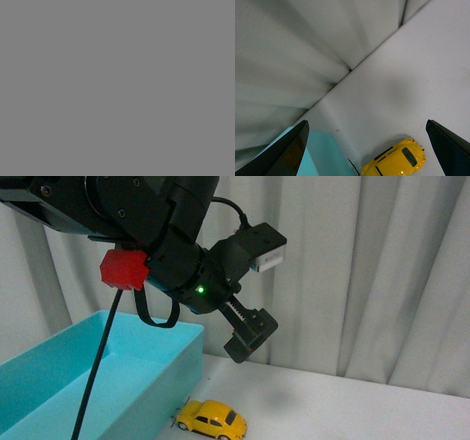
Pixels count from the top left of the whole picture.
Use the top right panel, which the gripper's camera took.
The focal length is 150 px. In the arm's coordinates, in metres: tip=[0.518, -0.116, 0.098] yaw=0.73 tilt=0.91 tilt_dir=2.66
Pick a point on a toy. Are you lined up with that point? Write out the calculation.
Toy: pixel (396, 161)
Where the gripper would land if lowered vertically: (396, 130)
Error right in the image ≈ 0.002 m
Error up in the image ≈ -0.043 m
Image right, in the arm's axes = (cos(yaw), sin(yaw)) = (cos(0.73), sin(0.73)) = (0.745, 0.667)
Image up, in the arm's axes = (-sin(yaw), cos(yaw)) = (-0.667, 0.745)
Move = error right × image right + error up × image up = 0.002 × (0.745, 0.667) + (-0.043) × (-0.667, 0.745) = (0.030, -0.031) m
New position = tip + move = (0.518, -0.116) + (0.030, -0.031) = (0.548, -0.147) m
Distance to move = √(0.030² + (-0.031)²) = 0.043 m
Lined up (within 0.02 m)? 0.043 ≥ 0.02, so no
